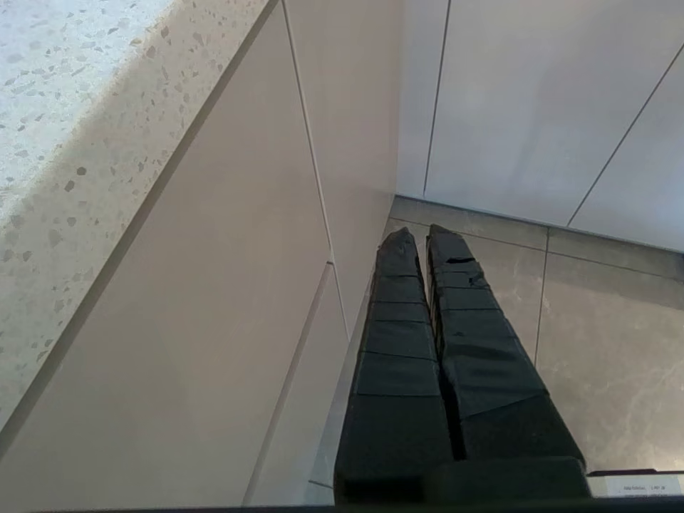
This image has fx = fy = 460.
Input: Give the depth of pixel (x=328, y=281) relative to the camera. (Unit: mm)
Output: The camera is 555 millimetres from pixel (x=328, y=281).
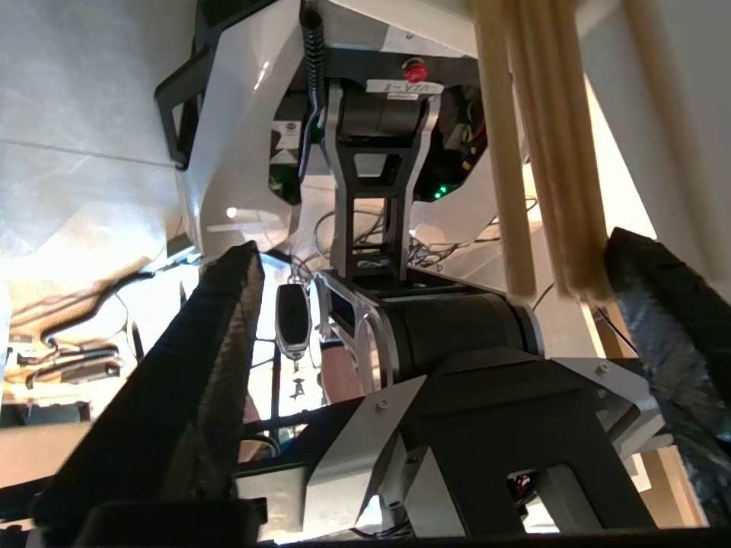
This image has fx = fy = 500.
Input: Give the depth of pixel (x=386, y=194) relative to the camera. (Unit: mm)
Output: The camera is 768 millimetres from pixel (x=386, y=194).
